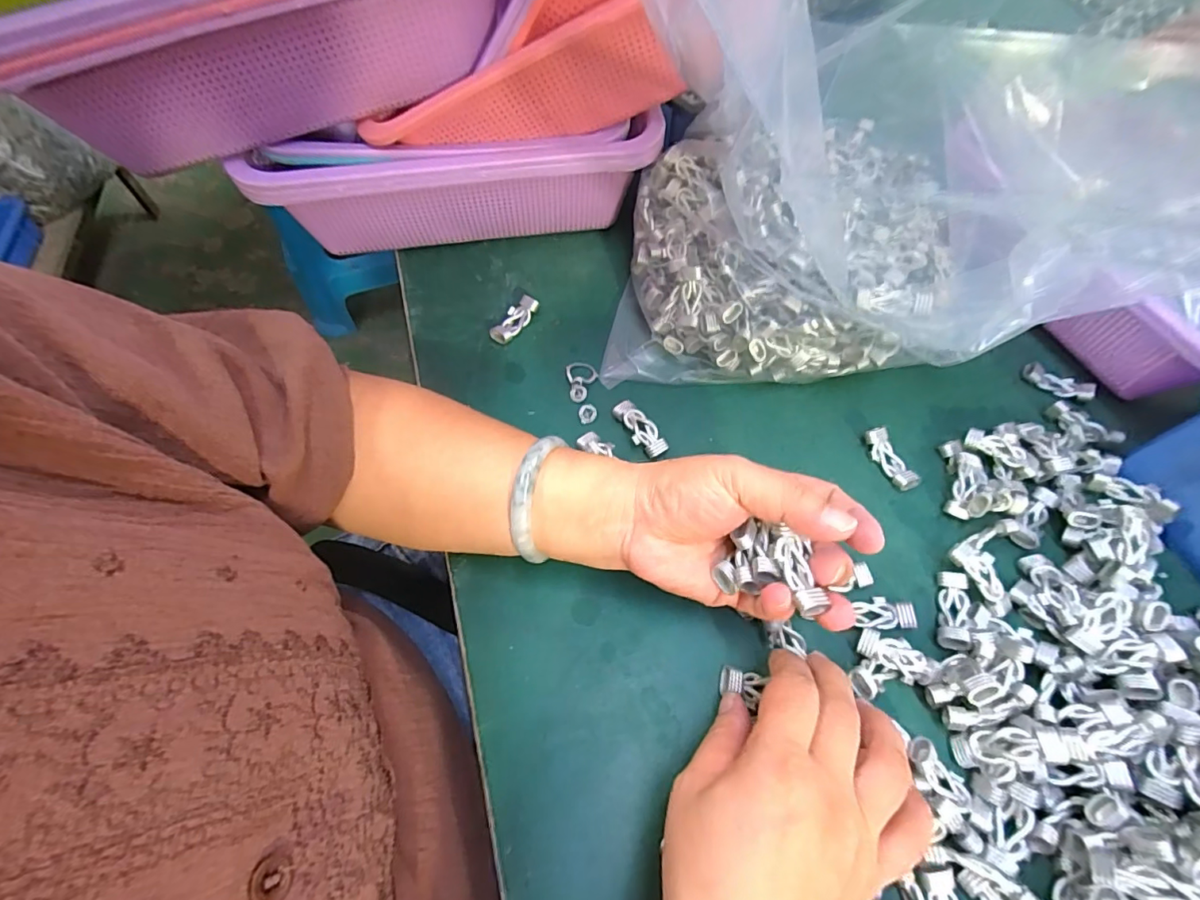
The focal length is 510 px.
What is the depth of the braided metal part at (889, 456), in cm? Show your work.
Opposite edges: (868, 430), (909, 490)
Physical size: about 4.9 cm
Apparent size = sqrt((909 - 868)^2 + (490 - 430)^2) = 73 px
Distance from the camera = focal length * physical size / apparent size = 510 * 4.9 / 73 = 34.2 cm
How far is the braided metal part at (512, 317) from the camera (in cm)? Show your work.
Opposite edges: (534, 298), (496, 343)
Physical size: about 4.5 cm
Apparent size = sqrt((534 - 496)^2 + (343 - 298)^2) = 59 px
Distance from the camera = focal length * physical size / apparent size = 510 * 4.5 / 59 = 38.9 cm
